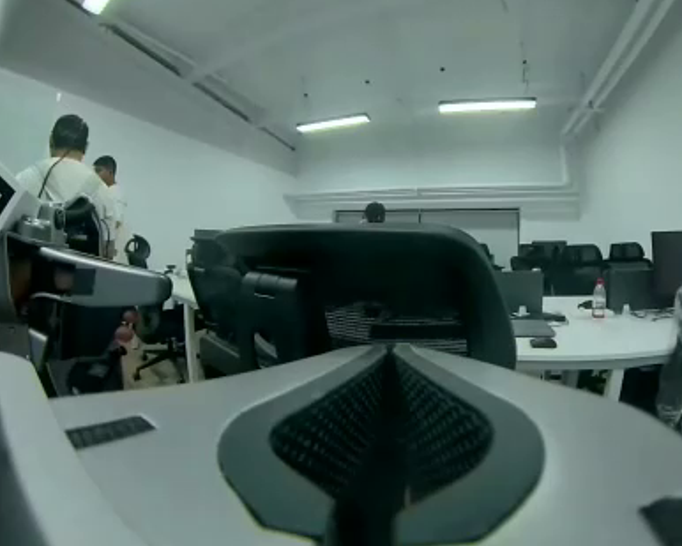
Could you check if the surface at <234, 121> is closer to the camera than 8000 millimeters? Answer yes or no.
Yes
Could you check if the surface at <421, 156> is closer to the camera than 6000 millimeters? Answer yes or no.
Yes
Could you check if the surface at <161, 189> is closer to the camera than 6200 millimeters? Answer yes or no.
Yes
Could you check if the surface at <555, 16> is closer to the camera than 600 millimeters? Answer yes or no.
No
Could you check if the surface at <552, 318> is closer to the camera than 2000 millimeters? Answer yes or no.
Yes
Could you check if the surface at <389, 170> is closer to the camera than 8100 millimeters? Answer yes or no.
Yes
